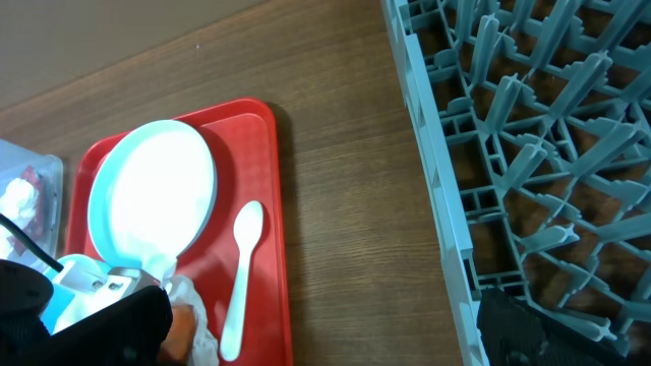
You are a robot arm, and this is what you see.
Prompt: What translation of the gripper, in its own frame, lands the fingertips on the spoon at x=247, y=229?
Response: Shift 7.9 centimeters to the left, 11.7 centimeters down and 22.1 centimeters forward.

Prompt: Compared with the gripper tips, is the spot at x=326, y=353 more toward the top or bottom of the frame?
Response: The spot at x=326, y=353 is closer to the bottom edge than the gripper tips.

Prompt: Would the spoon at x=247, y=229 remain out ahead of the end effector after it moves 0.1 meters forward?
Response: Yes

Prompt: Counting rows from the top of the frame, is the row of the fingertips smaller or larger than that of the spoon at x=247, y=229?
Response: The row number is larger for the fingertips.

